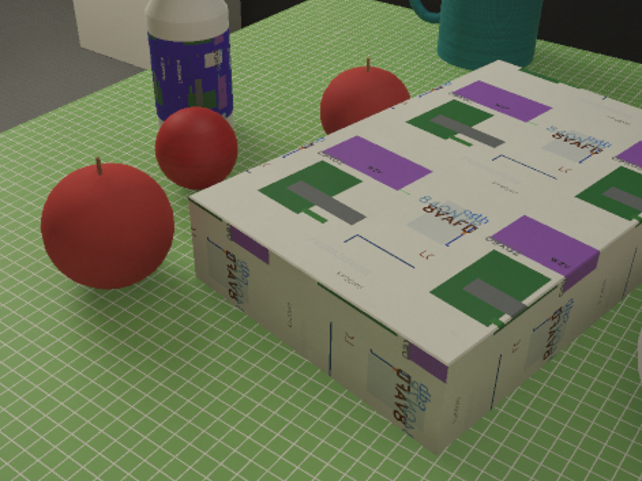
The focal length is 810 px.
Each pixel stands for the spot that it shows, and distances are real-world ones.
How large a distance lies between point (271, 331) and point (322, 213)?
70 millimetres

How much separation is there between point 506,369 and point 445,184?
12.1cm

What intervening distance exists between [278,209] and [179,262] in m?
0.09

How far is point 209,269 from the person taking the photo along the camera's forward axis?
0.47 metres

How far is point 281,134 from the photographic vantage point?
0.64m

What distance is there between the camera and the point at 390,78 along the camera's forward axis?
0.58m

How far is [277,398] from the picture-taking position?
40.6cm

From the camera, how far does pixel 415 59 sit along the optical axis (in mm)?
766

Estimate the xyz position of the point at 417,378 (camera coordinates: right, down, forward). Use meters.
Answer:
(0.043, 0.061, 0.363)

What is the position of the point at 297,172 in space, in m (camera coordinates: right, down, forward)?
(-0.014, -0.040, 0.475)

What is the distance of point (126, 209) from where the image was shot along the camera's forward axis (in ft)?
1.44

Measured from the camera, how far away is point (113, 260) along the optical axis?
439 millimetres

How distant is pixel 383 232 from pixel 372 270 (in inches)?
1.34

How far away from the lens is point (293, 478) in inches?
14.40
